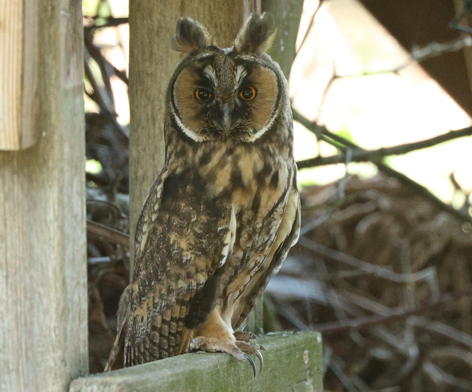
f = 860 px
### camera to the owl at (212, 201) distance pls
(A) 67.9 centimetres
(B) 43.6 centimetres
(A) 67.9 centimetres

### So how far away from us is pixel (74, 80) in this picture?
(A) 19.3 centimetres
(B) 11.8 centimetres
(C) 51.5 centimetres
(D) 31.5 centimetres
(C) 51.5 centimetres

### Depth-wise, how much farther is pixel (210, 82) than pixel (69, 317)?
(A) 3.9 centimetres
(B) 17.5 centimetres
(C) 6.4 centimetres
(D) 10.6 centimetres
(B) 17.5 centimetres

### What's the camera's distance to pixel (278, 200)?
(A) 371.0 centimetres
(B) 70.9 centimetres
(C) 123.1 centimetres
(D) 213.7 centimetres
(B) 70.9 centimetres

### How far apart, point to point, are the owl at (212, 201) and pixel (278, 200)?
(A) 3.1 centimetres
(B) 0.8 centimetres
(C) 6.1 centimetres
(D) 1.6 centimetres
(C) 6.1 centimetres

